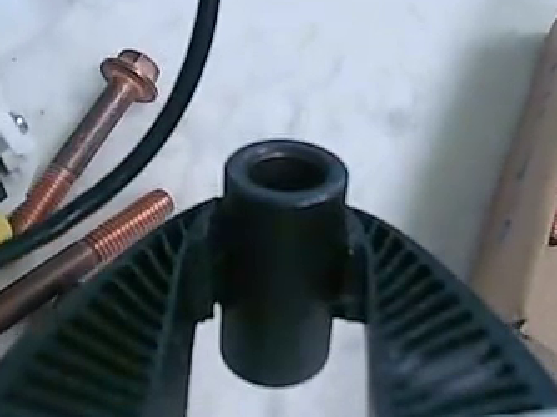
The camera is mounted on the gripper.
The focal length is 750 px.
(1) What is the depth value of the upright black tubular sleeve in m?
Solution: 0.119
(2) The upright black tubular sleeve width in m?
Solution: 0.022
(3) What's the physical length of the upright black tubular sleeve in m?
Solution: 0.042
